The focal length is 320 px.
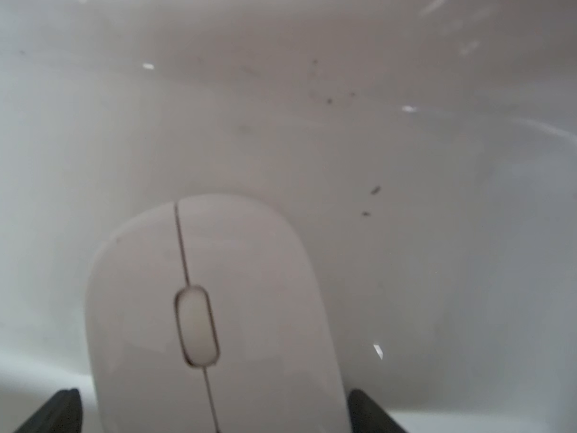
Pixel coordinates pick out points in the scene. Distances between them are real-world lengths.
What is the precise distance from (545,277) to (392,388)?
49mm

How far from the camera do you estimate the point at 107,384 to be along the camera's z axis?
68 millimetres

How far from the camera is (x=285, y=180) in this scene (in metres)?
0.087

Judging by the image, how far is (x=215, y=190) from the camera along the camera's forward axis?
85mm

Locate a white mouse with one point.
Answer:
(210, 337)

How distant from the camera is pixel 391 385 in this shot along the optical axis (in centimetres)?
10.8

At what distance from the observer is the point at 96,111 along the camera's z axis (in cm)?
7.4

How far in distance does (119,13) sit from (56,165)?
4.0 cm

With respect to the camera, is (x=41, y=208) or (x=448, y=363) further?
(x=448, y=363)

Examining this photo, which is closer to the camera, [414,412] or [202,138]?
[202,138]

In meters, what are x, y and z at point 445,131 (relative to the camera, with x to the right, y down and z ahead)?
(0.036, -0.019, 0.089)

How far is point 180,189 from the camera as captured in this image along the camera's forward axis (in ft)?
0.274

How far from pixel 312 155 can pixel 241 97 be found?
23 mm

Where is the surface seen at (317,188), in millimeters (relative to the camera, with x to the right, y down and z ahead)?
(6, -7, 89)

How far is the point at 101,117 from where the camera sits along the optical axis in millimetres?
74

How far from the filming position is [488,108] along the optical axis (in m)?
0.089

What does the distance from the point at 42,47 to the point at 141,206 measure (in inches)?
1.72
